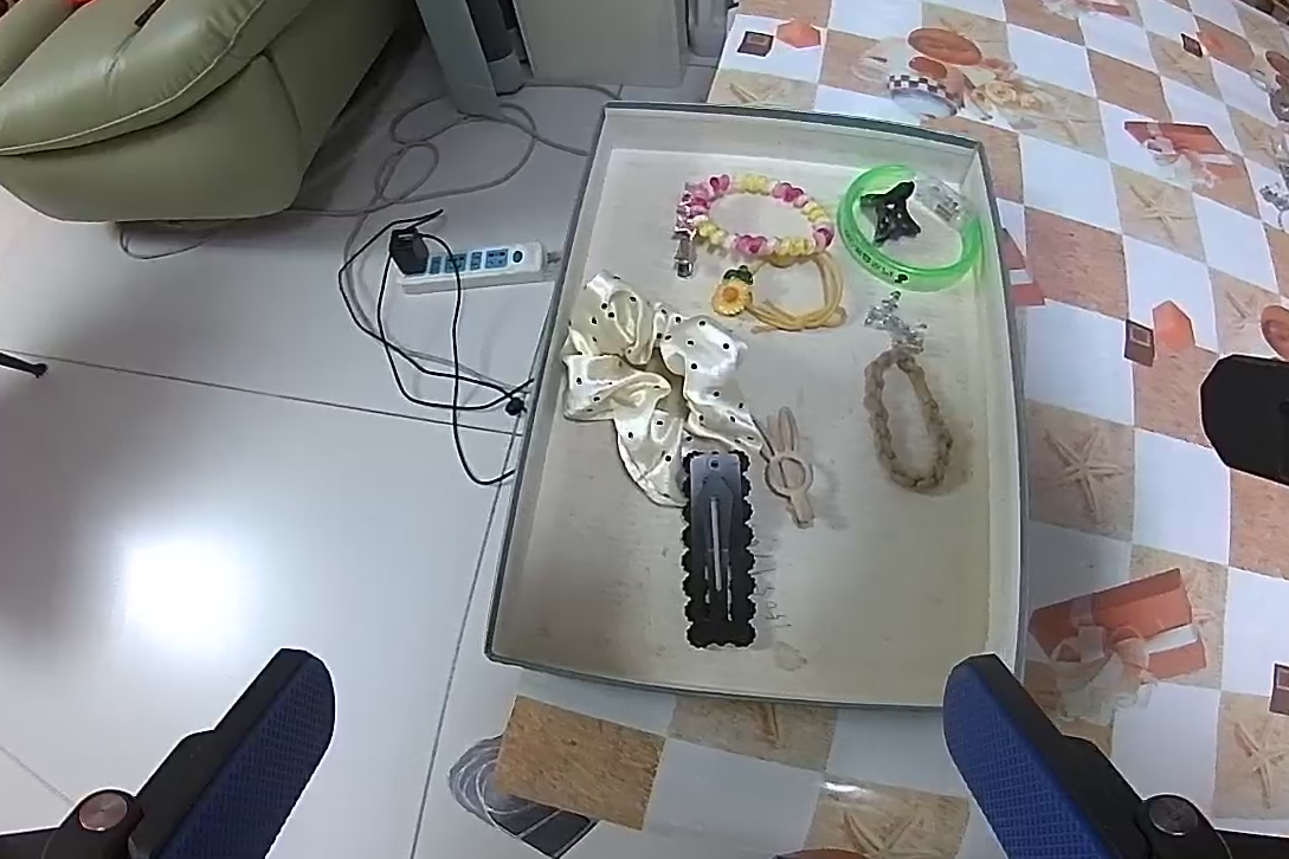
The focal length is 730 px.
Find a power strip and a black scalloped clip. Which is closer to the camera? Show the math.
Power strip: pixel (523, 259), depth ≈ 103.3 cm
Black scalloped clip: pixel (721, 607), depth ≈ 29.2 cm
Compare the depths: 29.2 < 103.3
Answer: black scalloped clip
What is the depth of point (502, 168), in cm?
113.6
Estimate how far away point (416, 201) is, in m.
1.128
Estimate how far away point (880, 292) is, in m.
0.344
